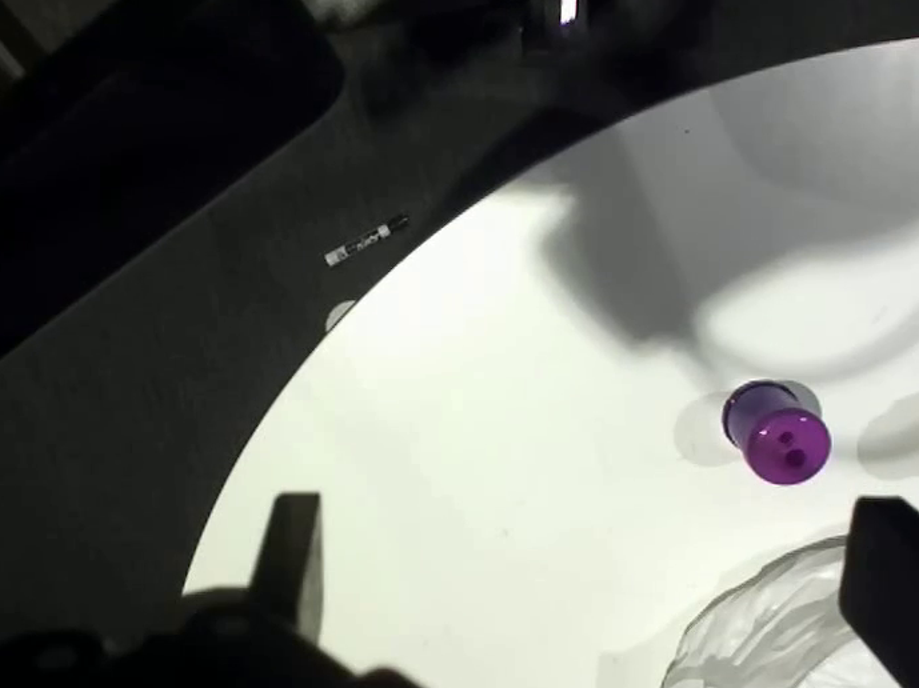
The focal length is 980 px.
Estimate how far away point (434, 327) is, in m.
0.59
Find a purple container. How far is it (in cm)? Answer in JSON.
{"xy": [780, 438], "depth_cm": 52.1}
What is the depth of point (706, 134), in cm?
54.4
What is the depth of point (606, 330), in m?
0.58
